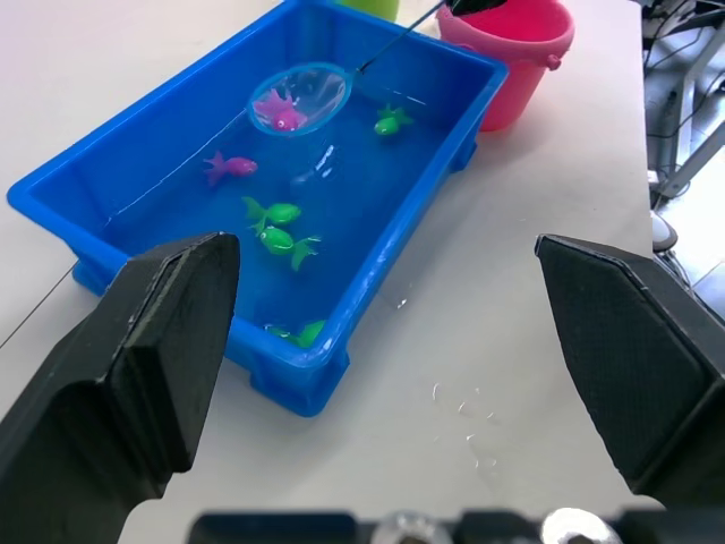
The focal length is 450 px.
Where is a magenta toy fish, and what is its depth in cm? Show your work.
Pixel: (240, 167)
Opposite edges: (205, 172), (247, 158)
Size in the image = √((247 - 205)² + (172 - 158)²) = 44 px
Real size ≈ 3.2 cm
Depth = focal length × real size / size in the image = 450 × 3.2 / 44 = 32.7 cm
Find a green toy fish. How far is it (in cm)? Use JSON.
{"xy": [393, 119], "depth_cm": 37.8}
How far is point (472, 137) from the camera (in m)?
0.345
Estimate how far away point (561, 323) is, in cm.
9.1
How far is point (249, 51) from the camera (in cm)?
34.5
